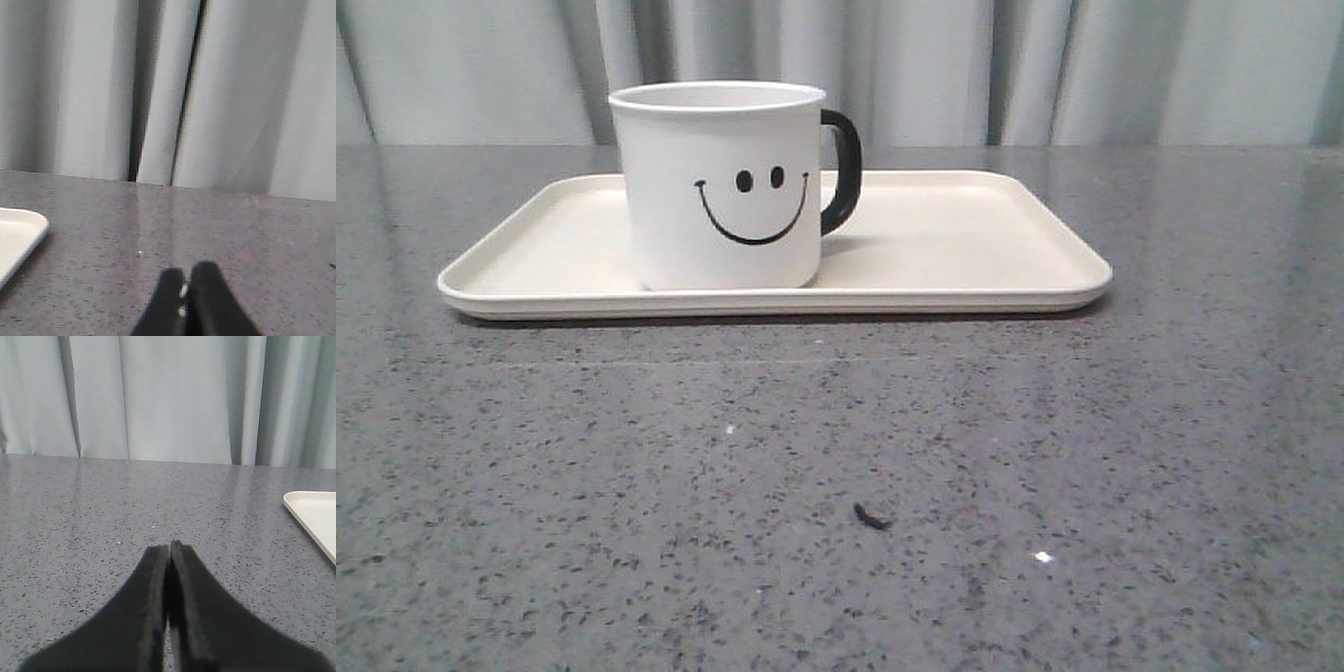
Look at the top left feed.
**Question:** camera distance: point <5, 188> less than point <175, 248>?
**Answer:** no

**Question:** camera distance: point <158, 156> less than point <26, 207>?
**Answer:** no

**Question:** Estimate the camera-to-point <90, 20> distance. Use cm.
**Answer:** 62.7cm

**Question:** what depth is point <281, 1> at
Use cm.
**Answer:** 61.6cm

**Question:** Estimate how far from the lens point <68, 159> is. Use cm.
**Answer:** 68.2cm

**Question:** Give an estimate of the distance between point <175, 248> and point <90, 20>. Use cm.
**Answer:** 29.1cm

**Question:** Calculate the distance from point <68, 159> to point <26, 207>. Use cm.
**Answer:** 13.8cm

